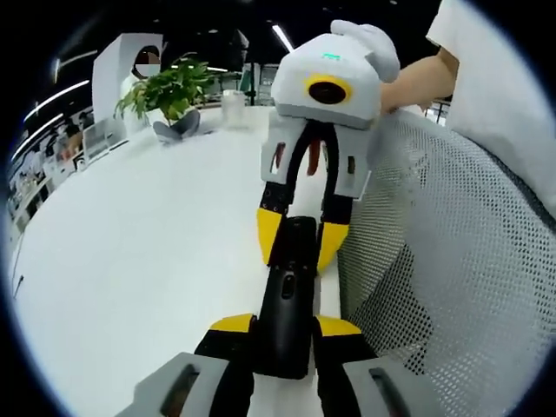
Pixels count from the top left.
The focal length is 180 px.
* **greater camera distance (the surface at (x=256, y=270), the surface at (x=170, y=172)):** The surface at (x=170, y=172)
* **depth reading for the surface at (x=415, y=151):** 16.3 cm
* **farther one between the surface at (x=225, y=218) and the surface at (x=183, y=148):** The surface at (x=183, y=148)
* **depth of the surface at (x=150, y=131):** 69.8 cm
